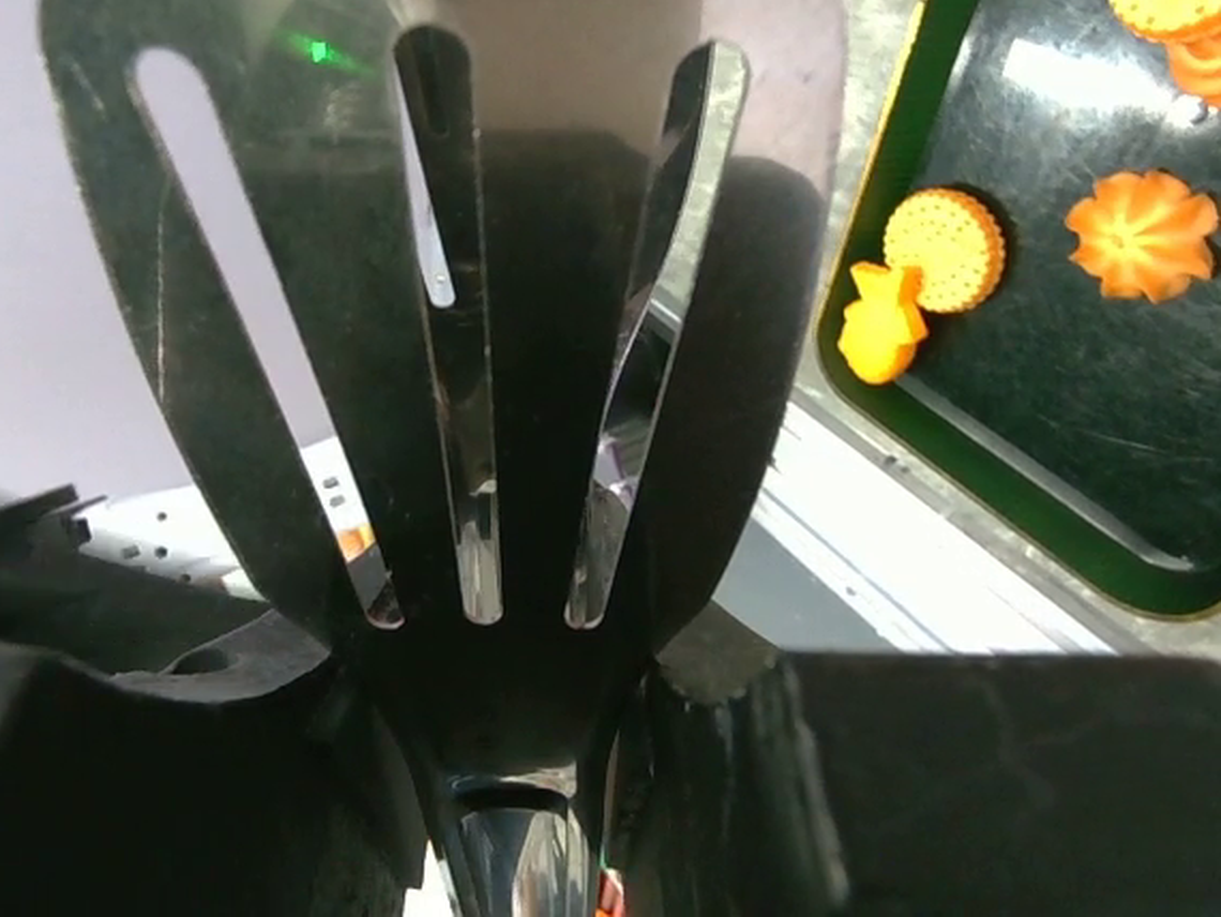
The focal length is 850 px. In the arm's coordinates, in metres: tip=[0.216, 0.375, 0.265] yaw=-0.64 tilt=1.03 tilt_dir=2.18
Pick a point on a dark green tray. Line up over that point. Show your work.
Dark green tray: at (1061, 401)
Where the gripper would land: (1205, 217)
Offset right in the picture ≈ -0.021 m
Offset up in the picture ≈ -0.083 m
Picture right, in the arm's axes = (cos(yaw), sin(yaw)) = (cos(-0.64), sin(-0.64)) = (0.802, -0.597)
Picture up, in the arm's axes = (-sin(yaw), cos(yaw)) = (0.597, 0.802)
Move = offset right × picture right + offset up × picture up = -0.021 × (0.802, -0.597) + (-0.083) × (0.597, 0.802) = (-0.066, -0.054) m
Target = tip + move = (0.216, 0.375) + (-0.066, -0.054) = (0.150, 0.321) m
Length of the move = √((-0.066)² + (-0.054)²) = 0.085 m
Lined up before moving (within 0.02 m)? 0.085 ≥ 0.02, so no
